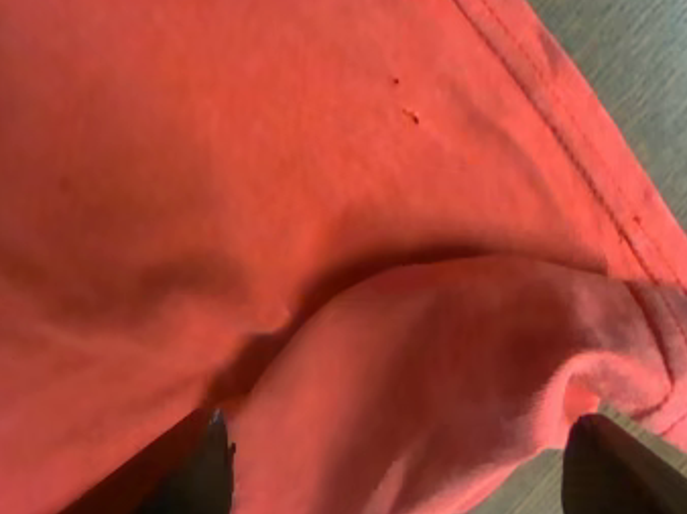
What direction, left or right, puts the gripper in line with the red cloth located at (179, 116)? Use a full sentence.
Relative to the end effector, the red cloth falls on the left.

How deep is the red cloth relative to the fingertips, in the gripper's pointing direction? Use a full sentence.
The red cloth lies ahead of the gripper tips, along the gripper axis, by 11.5 cm.

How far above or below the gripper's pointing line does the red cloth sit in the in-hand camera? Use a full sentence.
The TCP, moving up or down in the tool frame to center on the red cloth, needs to go 1.4 cm up.

